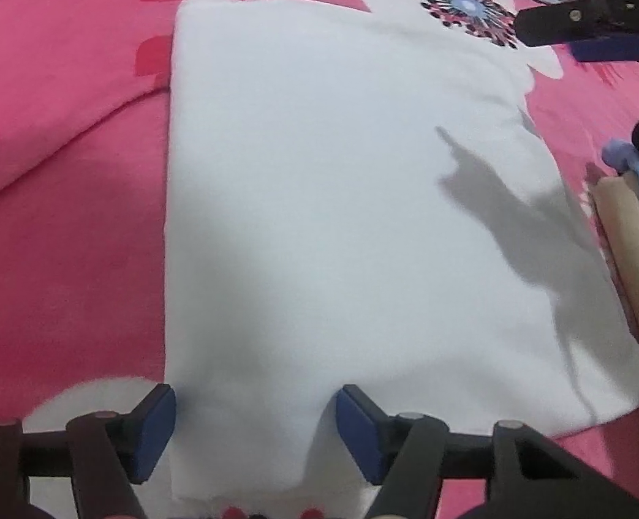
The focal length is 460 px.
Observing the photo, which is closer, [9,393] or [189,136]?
[9,393]

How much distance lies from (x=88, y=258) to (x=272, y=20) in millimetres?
183

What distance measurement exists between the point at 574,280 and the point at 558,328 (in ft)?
0.113

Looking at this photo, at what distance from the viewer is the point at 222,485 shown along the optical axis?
147 mm

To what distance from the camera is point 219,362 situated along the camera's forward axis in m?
0.165

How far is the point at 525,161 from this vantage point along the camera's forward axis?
0.832 ft

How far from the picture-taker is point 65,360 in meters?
0.164

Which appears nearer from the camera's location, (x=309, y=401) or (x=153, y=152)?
(x=309, y=401)

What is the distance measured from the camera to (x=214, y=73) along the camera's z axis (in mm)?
226

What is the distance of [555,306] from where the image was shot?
0.720 ft

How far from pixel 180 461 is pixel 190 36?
225 mm

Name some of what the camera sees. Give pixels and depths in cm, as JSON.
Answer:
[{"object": "white folded garment", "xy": [350, 212], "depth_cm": 20.6}, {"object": "pink flowered blanket", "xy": [19, 126], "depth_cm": 20.0}]

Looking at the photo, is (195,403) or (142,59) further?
(142,59)

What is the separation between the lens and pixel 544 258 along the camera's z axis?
0.229 m

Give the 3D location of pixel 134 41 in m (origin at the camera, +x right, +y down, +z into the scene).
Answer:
(-0.111, -0.140, 0.248)

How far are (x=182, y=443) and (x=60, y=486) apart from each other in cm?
5.3

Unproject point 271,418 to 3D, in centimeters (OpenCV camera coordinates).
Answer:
(-1.6, 5.7, 15.6)

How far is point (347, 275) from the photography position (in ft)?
0.629
